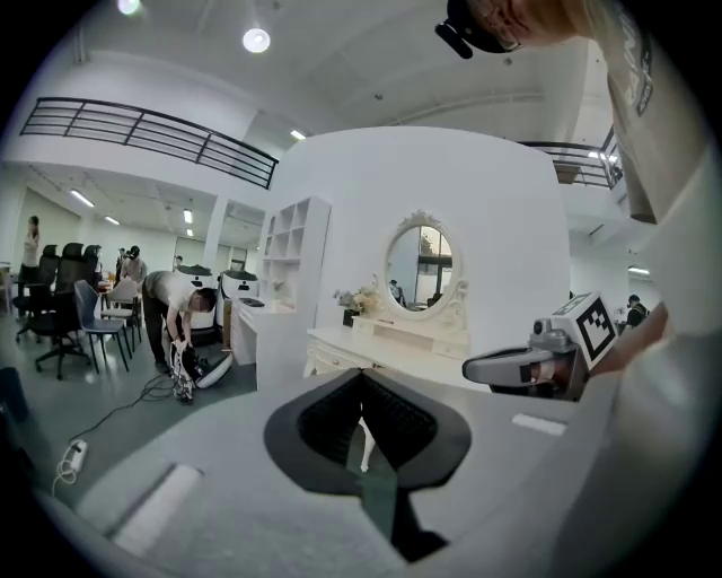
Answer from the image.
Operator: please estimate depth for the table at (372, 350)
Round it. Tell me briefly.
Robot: The depth is 0.9m.
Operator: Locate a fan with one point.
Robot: No fan in view, so I can't say.
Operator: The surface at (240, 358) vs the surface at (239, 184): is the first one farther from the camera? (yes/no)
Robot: no
